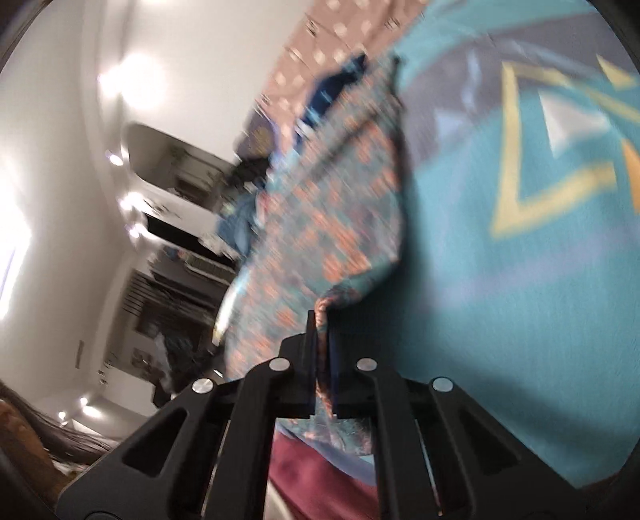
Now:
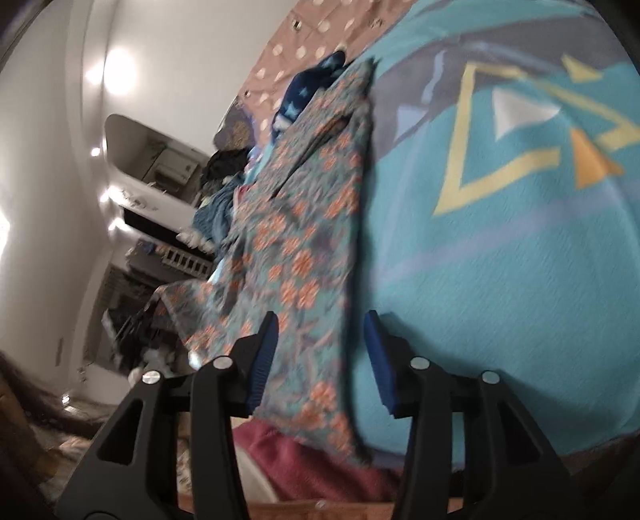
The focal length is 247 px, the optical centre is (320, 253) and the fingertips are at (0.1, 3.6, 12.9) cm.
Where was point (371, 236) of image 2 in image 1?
[420, 253]
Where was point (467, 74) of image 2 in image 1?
[507, 77]
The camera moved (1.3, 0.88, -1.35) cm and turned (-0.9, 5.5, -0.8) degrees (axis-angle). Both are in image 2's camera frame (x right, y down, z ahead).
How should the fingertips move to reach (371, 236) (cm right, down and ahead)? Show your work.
In image 1: (420, 253)
Lens distortion: too large to triangulate
Depth ≈ 15.2 cm
Right of the camera = (x − centre x) × depth / focal length = (371 − 320) × 15.2 / 247 = 3.1 cm
Down from the camera = (y − centre y) × depth / focal length = (236 − 253) × 15.2 / 247 = -1.0 cm
Offset = (right, down, depth) − fingertips = (3.1, -1.0, 15.2) − (0.1, 3.6, 12.9) = (3.0, -4.6, 2.3) cm
Is that point where the fingertips would close? no
